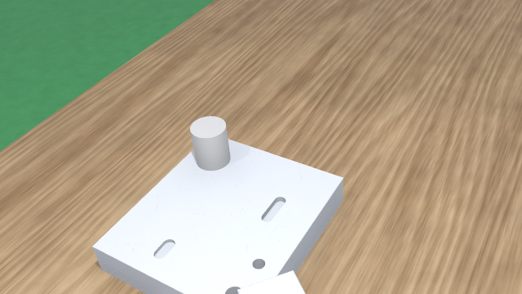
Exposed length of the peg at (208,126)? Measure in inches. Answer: Approx. 1.6 inches.
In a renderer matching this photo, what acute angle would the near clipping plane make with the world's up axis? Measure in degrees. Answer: Approx. 39 deg.
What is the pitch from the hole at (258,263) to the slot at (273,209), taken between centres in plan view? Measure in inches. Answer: Approx. 2.4 inches.
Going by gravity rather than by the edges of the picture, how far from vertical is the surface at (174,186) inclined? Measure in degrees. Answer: Approx. 90 deg.
